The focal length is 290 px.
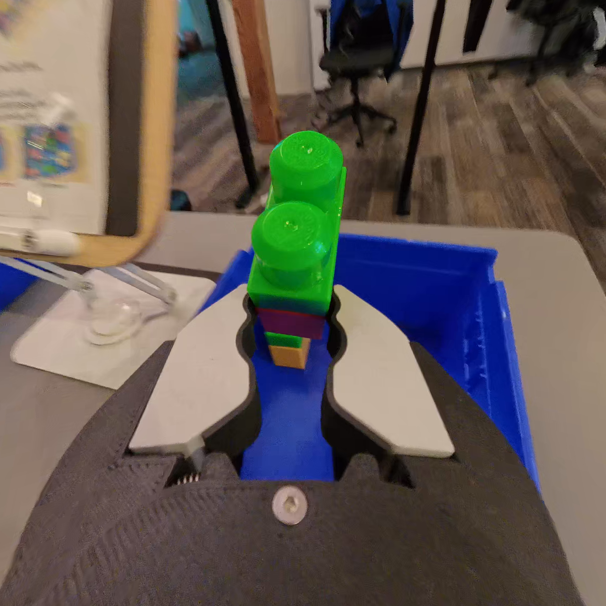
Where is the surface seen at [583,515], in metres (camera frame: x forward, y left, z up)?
(0.204, -0.190, -0.145)

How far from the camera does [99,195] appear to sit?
0.587 ft

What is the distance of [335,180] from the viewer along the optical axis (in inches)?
4.06

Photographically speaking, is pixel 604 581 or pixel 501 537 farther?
pixel 604 581

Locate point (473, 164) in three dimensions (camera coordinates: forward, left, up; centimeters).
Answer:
(199.2, -114.2, 93.3)

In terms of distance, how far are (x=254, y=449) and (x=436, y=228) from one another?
0.367m

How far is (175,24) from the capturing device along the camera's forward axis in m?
0.164

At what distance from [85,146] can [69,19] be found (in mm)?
76

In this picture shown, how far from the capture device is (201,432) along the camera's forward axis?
6.4 cm

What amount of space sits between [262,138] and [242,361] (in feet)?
9.425

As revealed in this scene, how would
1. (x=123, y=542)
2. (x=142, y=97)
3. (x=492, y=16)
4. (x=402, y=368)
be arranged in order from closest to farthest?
1. (x=123, y=542)
2. (x=402, y=368)
3. (x=142, y=97)
4. (x=492, y=16)

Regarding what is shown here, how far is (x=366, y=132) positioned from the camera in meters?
2.533

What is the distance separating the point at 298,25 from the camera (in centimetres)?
294.4

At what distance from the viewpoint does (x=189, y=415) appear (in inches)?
2.68

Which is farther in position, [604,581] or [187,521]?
[604,581]

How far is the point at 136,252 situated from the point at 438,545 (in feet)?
0.653

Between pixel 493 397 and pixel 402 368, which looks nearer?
pixel 402 368

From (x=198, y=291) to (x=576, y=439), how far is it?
0.400 meters

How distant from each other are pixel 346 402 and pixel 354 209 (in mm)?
1845

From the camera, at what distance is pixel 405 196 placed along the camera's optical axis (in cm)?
177.0

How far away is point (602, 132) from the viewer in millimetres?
2093

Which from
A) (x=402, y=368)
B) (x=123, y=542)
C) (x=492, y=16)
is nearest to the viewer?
(x=123, y=542)

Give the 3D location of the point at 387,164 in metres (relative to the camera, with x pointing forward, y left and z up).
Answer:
(2.117, -0.601, 1.010)
